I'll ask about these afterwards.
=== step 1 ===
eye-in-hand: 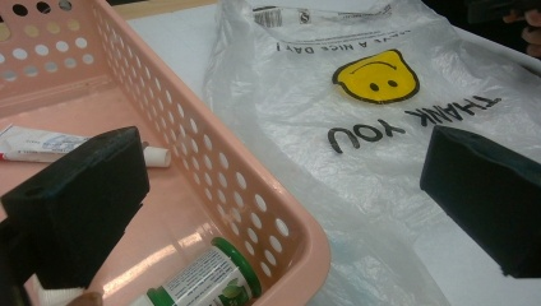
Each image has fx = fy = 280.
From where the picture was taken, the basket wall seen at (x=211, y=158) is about 15 cm away.
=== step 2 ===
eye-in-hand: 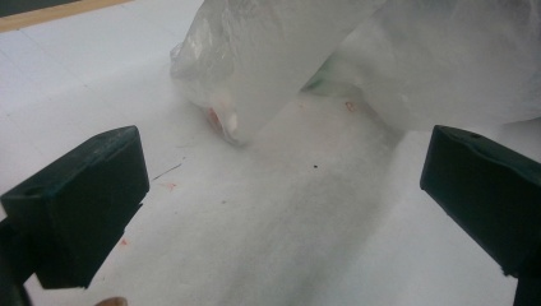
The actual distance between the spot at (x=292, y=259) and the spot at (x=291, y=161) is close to 7 cm.
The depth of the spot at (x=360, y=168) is 21 cm.
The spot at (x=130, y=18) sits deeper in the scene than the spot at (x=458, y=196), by 26 cm.
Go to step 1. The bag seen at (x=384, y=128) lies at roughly 28 cm from the camera.
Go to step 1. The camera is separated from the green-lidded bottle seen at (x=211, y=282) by 13 cm.
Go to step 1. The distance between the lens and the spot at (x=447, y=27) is 44 cm.
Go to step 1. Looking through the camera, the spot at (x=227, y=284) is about 13 cm away.
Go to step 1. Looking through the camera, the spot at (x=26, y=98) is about 24 cm away.
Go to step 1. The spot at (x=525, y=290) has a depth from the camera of 19 cm.
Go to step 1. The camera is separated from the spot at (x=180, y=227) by 18 cm.
